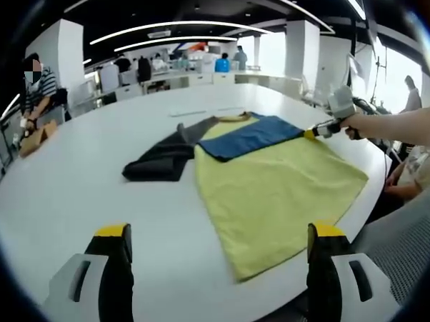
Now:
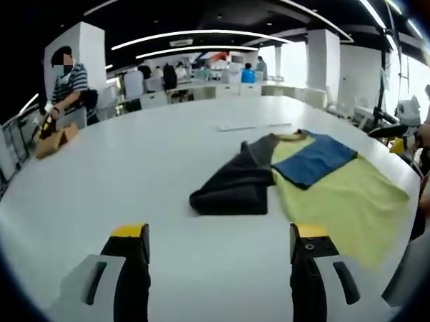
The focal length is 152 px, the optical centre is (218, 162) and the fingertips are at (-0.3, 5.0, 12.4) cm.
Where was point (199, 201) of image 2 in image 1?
[129, 171]
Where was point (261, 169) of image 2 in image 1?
[186, 145]
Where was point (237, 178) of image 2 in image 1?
[164, 152]
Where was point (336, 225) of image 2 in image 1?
[249, 195]
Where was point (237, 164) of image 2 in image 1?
[167, 141]
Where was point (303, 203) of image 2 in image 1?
[217, 174]
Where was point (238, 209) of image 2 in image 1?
[157, 176]
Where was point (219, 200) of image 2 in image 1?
[144, 169]
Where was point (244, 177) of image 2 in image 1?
[170, 151]
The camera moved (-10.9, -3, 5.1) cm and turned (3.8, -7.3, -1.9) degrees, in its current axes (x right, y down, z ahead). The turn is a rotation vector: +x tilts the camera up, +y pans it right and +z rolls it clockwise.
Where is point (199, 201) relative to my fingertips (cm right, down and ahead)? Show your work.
In image 1: (129, 171)
Lens distortion: too large to triangulate
Estimated depth ≈ 21.8 cm
Right of the camera ≈ -2.7 cm
Down from the camera ≈ 5.8 cm
Offset = (right, down, depth) - fingertips = (-2.7, 5.8, 21.8) - (-0.3, 5.0, 12.4) = (-2.4, 0.8, 9.4) cm
Would closing now pinch that exact spot? no
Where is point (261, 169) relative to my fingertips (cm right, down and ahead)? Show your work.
In image 1: (186, 145)
Lens distortion: small
With the camera's turn undone = (186, 145) rotated by (-3.8, 7.3, 1.9) degrees = (206, 155)
Parallax in x = 206 - 261 = -55 px
Pixels from centre = 206 - 218 = -12 px
Depth = (focal length * move right - pixels from centre * move ahead) / parallax = (152 * (-10.9) - (-12) * 5.1) / (-55) = (-1656.8 - (-61.2)) / (-55) = -1595.6 / (-55) = 29.0 cm
Right of the camera ≈ 8.4 cm
Down from the camera ≈ 1.4 cm
Offset = (right, down, depth) - fingertips = (8.4, 1.4, 29.0) - (-0.3, 5.0, 12.4) = (8.7, -3.6, 16.6) cm
Would closing now pinch that exact spot? no
